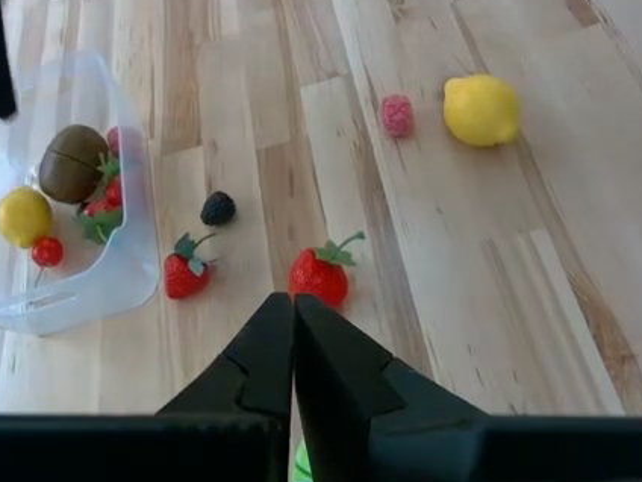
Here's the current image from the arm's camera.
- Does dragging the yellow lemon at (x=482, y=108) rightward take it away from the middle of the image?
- yes
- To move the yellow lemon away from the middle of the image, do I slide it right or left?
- right
